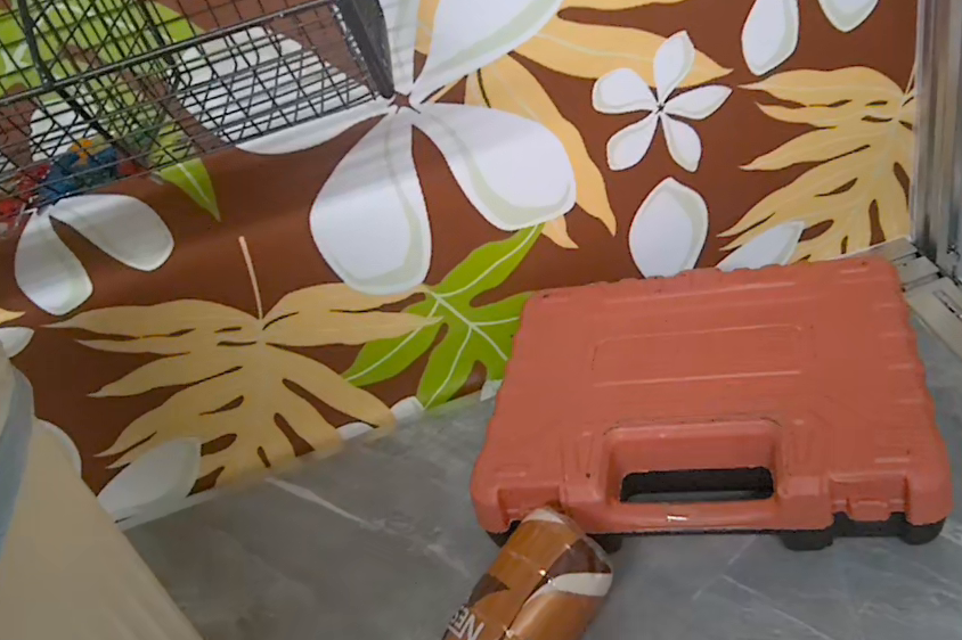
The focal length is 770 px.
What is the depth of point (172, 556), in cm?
54.6
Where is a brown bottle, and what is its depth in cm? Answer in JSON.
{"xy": [518, 629], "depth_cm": 37.9}
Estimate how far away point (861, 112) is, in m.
0.579
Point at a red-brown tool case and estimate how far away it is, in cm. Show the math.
Pixel: (708, 401)
Endpoints: (492, 422), (930, 398)
Span in pixels = sqrt((930 - 492)^2 + (422 - 398)^2) = 439 px
Actual span ≈ 25.7 cm
Depth = focal length * actual span / span in pixels = 770 * 25.7 / 439 = 45.1 cm
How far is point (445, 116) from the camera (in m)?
0.506
